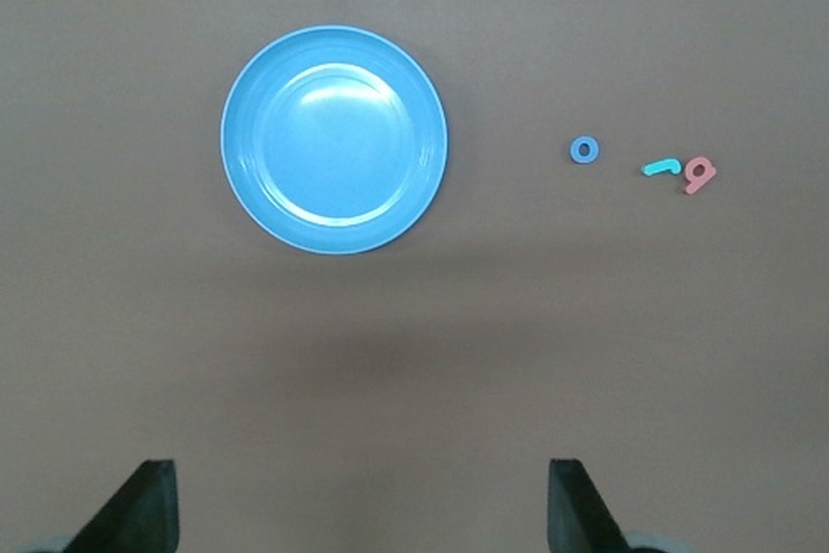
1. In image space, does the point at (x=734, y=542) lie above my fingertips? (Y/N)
N
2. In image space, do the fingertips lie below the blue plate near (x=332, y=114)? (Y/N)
Y
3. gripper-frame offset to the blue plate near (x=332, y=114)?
2.2 inches to the left, 5.3 inches up, 16.2 inches forward
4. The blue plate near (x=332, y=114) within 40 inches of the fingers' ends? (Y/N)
Y
